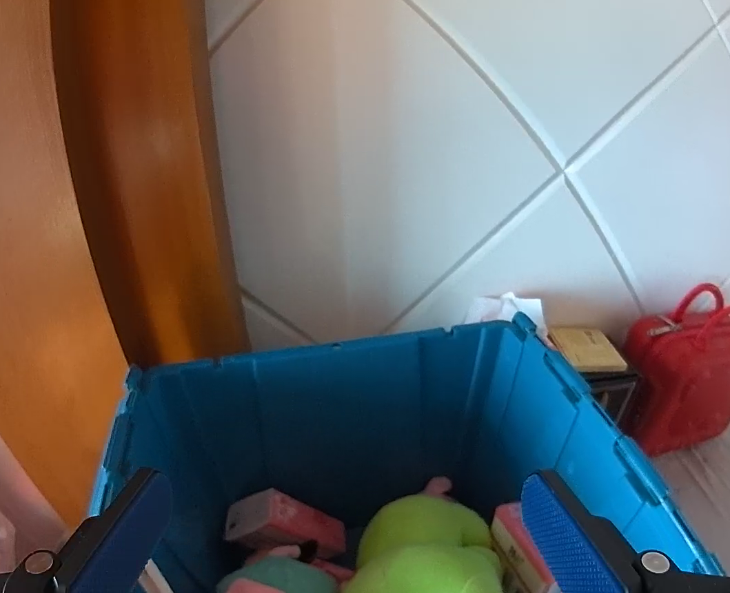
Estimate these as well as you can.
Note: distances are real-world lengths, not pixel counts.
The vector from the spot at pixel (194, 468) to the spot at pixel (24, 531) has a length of 34 in.
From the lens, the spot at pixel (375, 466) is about 19 in away.
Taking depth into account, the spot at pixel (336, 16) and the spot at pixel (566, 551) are 20 in apart.
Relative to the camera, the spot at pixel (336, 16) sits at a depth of 16 in.
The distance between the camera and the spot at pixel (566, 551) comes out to 3 in.
